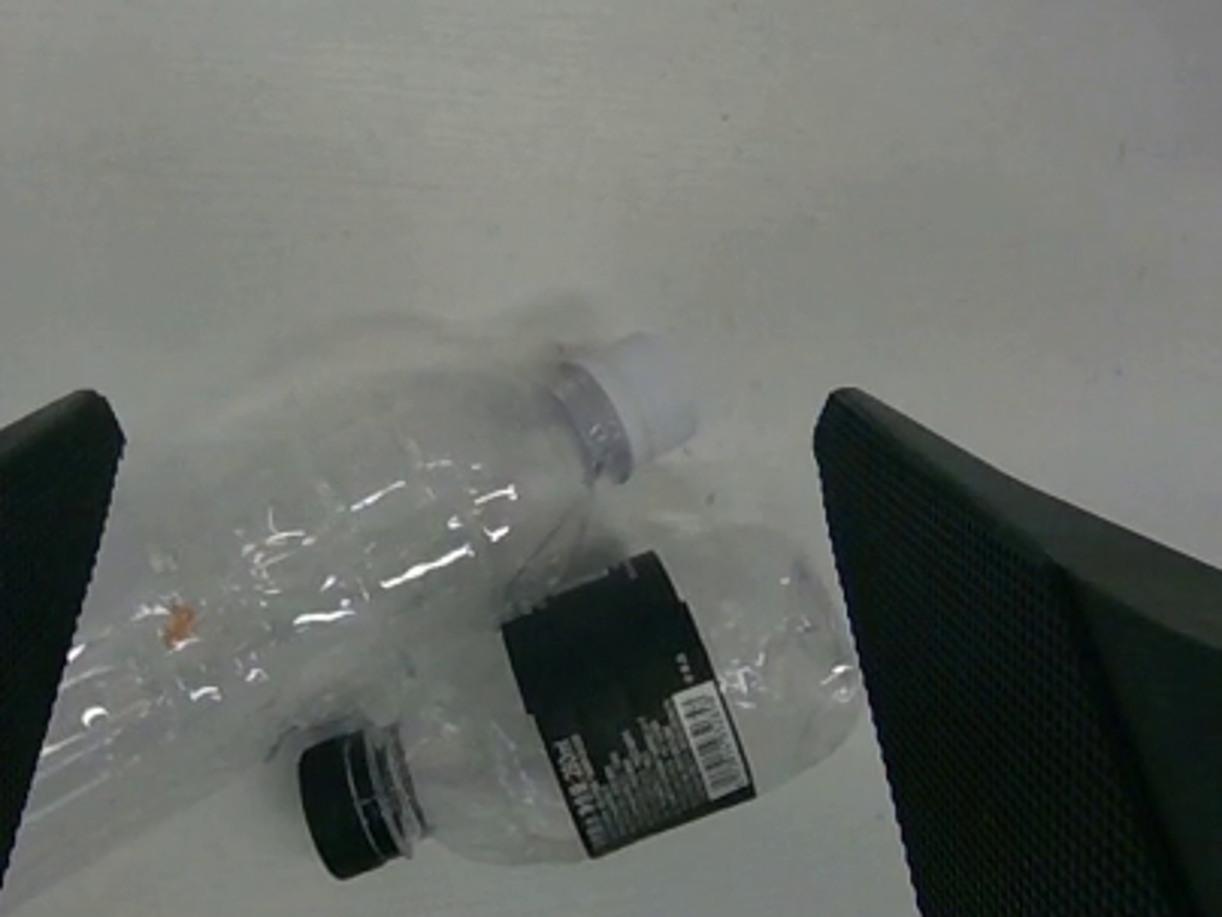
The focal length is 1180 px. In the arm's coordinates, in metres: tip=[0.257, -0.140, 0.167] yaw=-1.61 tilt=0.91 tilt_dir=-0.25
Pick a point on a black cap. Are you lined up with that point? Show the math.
Black cap: at (346, 809)
Spot straight below the gripper: (311, 409)
Gap right in the picture ≈ 0.007 m
Gap up in the picture ≈ -0.093 m
Picture right, in the arm's axes = (cos(yaw), sin(yaw)) = (cos(-1.61), sin(-1.61)) = (-0.039, -0.999)
Picture up, in the arm's axes = (-sin(yaw), cos(yaw)) = (0.999, -0.039)
Move = gap right * picture right + gap up * picture up = 0.007 * (-0.039, -0.999) + (-0.093) * (0.999, -0.039) = (-0.093, -0.003) m
Goal = tip + move = (0.257, -0.140) + (-0.093, -0.003) = (0.164, -0.143) m
Length of the move = sqrt((-0.093)^2 + (-0.003)^2) = 0.093 m
Lined up (within 0.02 m)? 0.093 >= 0.02, so no
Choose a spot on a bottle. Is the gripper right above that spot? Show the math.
Bottle: at (688, 679)
Spot straight below the gripper: (311, 409)
Gap right in the picture ≈ 0.078 m
Gap up in the picture ≈ -0.058 m
Picture right, in the arm's axes = (cos(yaw), sin(yaw)) = (cos(-1.61), sin(-1.61)) = (-0.039, -0.999)
Picture up, in the arm's axes = (-sin(yaw), cos(yaw)) = (0.999, -0.039)
Move = gap right * picture right + gap up * picture up = 0.078 * (-0.039, -0.999) + (-0.058) * (0.999, -0.039) = (-0.061, -0.076) m
Goal = tip + move = (0.257, -0.140) + (-0.061, -0.076) = (0.196, -0.216) m
Length of the move = sqrt((-0.061)^2 + (-0.076)^2) = 0.097 m
Lined up (within 0.02 m)? 0.097 >= 0.02, so no
